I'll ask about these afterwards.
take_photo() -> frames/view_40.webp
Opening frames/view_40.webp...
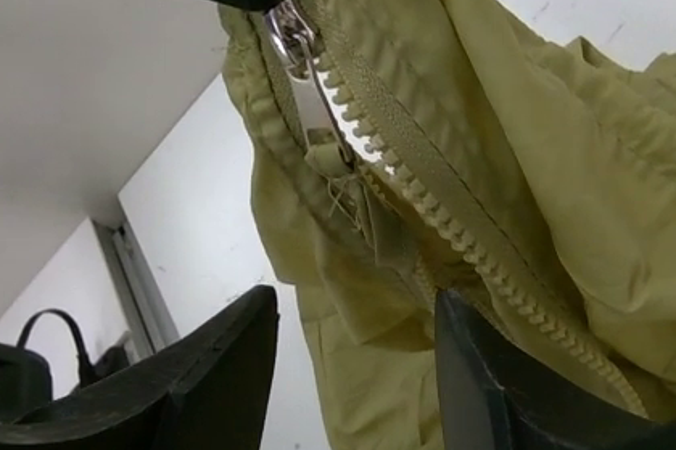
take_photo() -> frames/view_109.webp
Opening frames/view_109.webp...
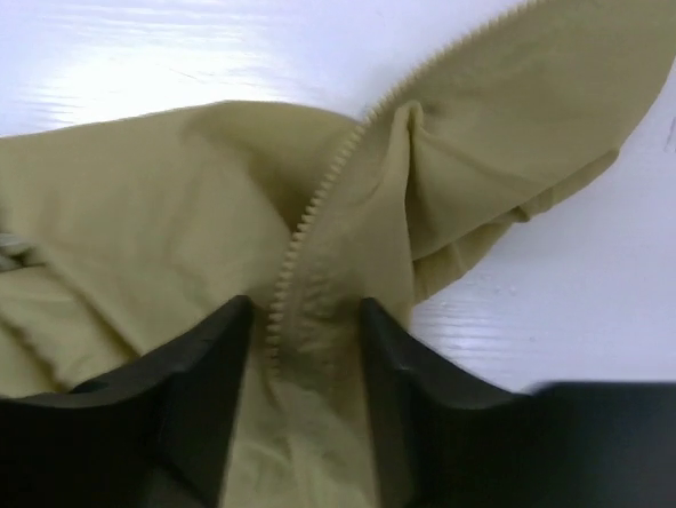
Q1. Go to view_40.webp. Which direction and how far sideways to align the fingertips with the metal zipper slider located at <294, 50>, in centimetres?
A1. Compared with the fingertips, the metal zipper slider located at <294, 50> sits off to the side by 0.9 cm left.

